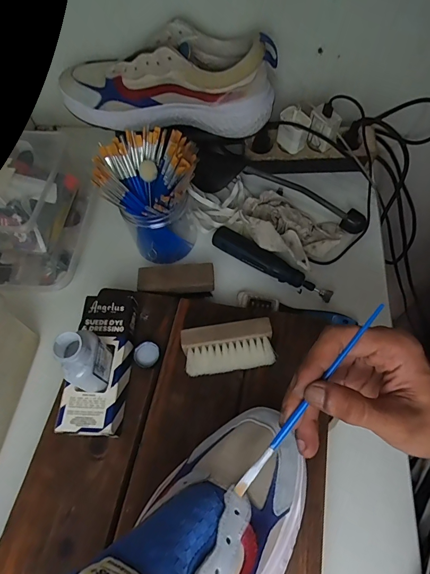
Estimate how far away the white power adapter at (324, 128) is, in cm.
49.9
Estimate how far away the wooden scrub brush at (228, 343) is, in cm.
37.3
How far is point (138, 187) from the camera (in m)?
0.409
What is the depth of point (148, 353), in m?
0.385
